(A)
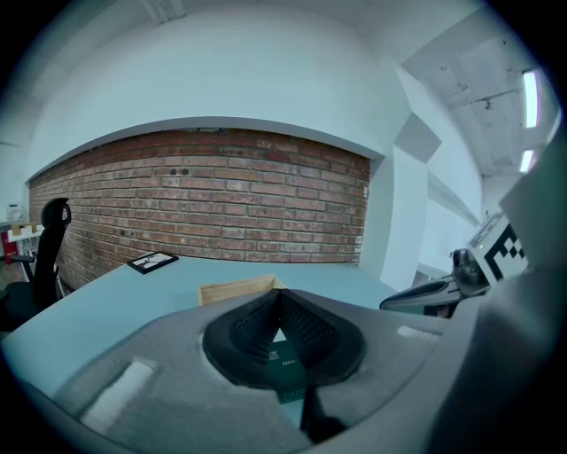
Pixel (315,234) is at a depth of 73 cm.
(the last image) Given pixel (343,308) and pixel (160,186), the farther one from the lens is pixel (160,186).
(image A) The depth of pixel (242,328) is 6 cm.
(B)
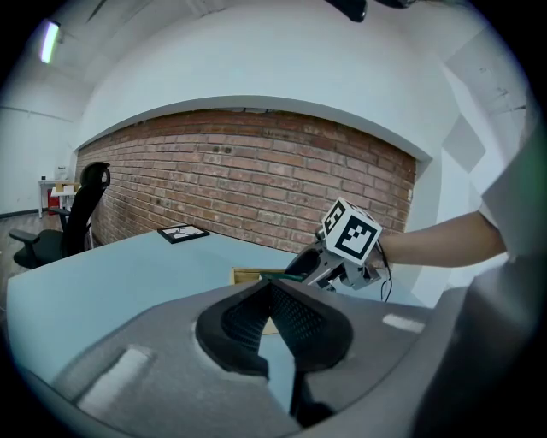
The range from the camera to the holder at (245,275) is 28 cm.
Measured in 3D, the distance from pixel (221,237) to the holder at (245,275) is 40 cm.
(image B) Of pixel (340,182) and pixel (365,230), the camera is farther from pixel (340,182).
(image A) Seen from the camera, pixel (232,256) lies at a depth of 66 cm.
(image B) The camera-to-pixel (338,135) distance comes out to 53 cm.
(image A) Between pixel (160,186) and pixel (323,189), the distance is 89 cm.
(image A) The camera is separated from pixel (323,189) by 71 cm.
